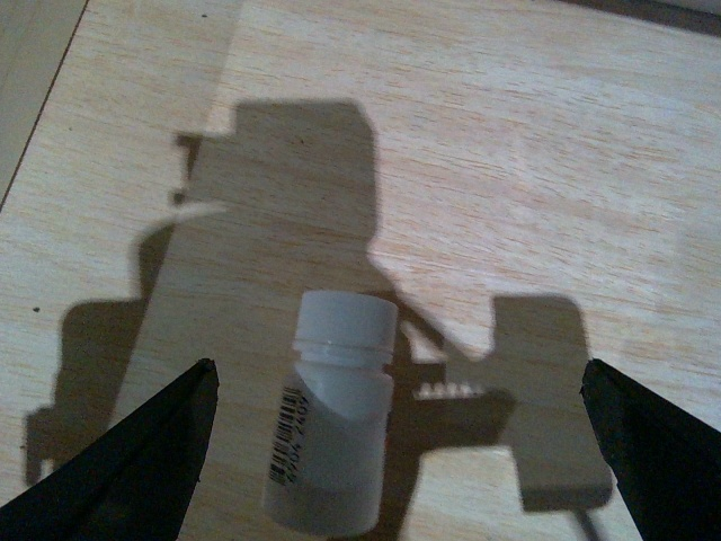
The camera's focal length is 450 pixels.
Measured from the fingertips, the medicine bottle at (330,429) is 18 millimeters away.
